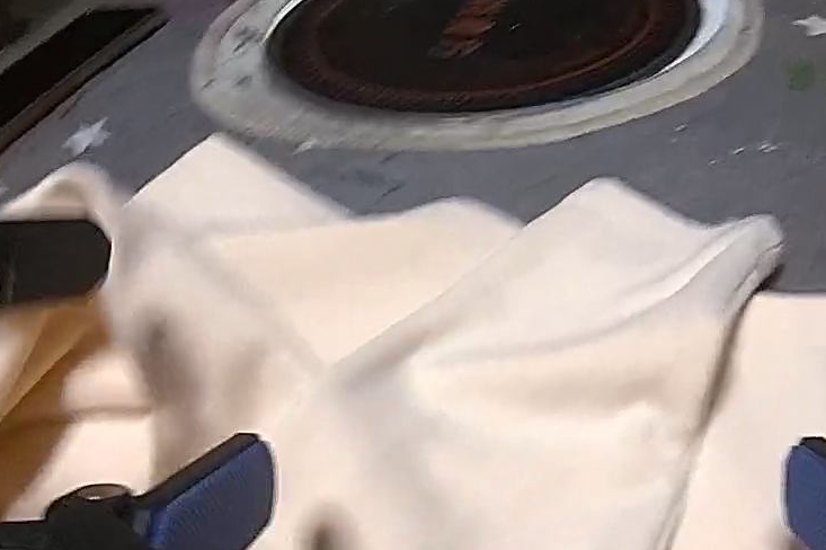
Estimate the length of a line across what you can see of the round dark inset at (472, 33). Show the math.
Real size ≈ 22.8 cm
Endpoints: (267, 50), (699, 15)
Apparent size = √((699 − 267)² + (50 − 15)²) = 433 px
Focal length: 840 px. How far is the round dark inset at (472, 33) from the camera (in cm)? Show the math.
Depth = focal length × real size / apparent size = 840 × 22.8 / 433 = 44.2 cm
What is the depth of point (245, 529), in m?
0.12
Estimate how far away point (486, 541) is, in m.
0.19
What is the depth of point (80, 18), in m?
0.48
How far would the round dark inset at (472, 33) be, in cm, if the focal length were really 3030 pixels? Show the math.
Depth = focal length × real size / apparent size = 3030 × 22.8 / 433 = 159.5 cm
